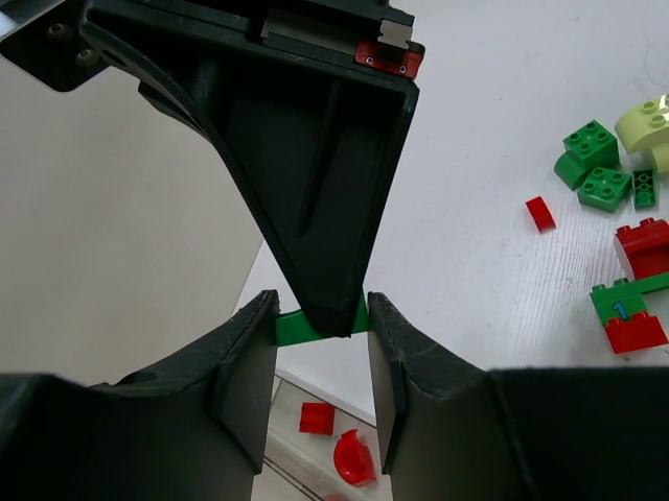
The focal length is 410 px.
Query: Estimate how far from the lens pixel (322, 421) is. [centimetres]
Result: 43.5
Query: Any idea how far pixel (322, 421) is from pixel (21, 199) (centimetres)?
Result: 37.9
Query: I'm wondering how far pixel (47, 148) is from pixel (159, 287). [centimetres]
Result: 19.9
Query: Can you tell how far pixel (619, 130) is from the camera (centimetres)?
Result: 35.2
Query: Say which is nearer to the lens: pixel (47, 148) or pixel (161, 262).
Result: pixel (47, 148)
Query: ok so pixel (159, 287) and pixel (75, 48), which one is further away from the camera in this shot
Result: pixel (159, 287)
Query: Measure the straight-line distance from pixel (619, 130) to pixel (75, 48). [centimetres]
Result: 39.9
Query: How far into the scene is pixel (21, 199), counting from the camera (centimetres)?
Result: 40.1
